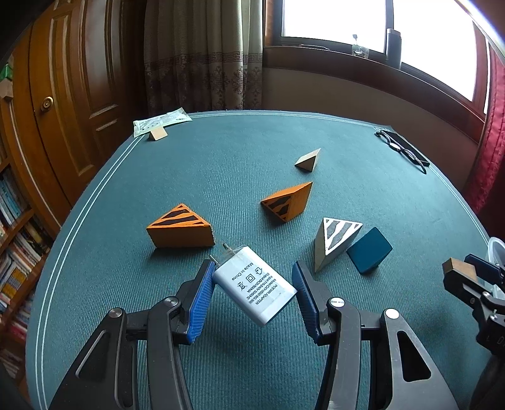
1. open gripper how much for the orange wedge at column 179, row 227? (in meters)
Approximately 0.041 meters.
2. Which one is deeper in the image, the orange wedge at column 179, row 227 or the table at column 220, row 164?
My answer is the table.
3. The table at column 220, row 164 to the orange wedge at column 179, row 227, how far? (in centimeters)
Estimated: 14.7 centimeters.
